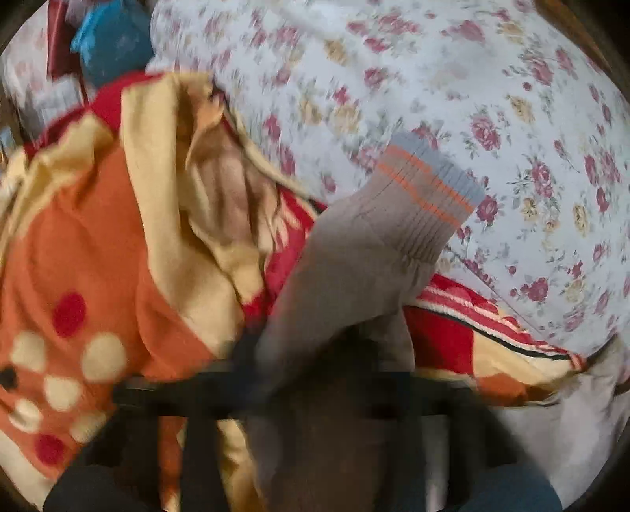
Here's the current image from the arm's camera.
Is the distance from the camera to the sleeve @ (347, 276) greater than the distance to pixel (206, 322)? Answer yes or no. no
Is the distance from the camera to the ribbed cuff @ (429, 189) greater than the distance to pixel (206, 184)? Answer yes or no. no
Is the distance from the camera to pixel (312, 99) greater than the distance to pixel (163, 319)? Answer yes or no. yes
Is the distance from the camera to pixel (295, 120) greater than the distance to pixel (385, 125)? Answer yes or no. yes
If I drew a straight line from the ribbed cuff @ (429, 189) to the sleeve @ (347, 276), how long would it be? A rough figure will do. 5 cm
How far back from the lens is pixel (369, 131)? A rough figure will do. 16 cm
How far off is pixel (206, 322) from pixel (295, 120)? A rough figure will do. 17 cm
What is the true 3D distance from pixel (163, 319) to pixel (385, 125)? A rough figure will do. 20 cm
